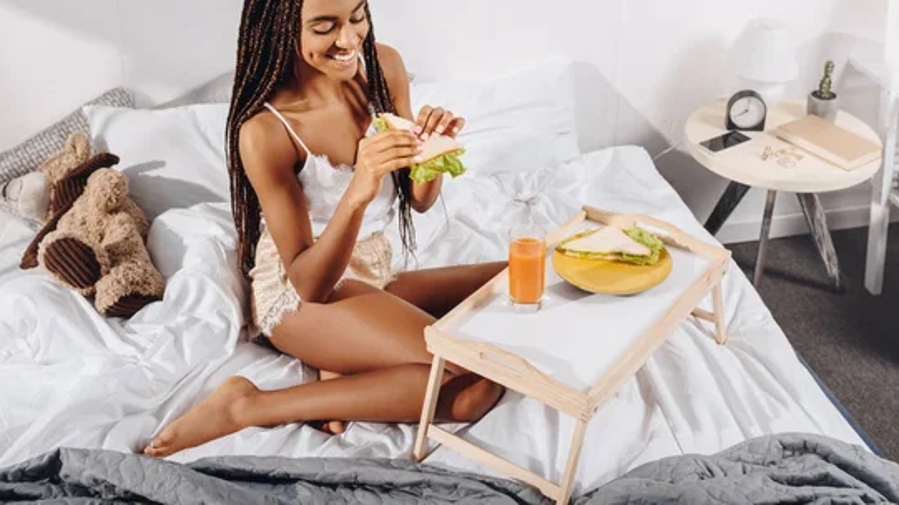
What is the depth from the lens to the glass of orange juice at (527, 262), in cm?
181.9
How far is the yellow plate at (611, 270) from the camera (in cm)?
190.5
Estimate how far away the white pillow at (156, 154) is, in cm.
246.7
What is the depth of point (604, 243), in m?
1.97
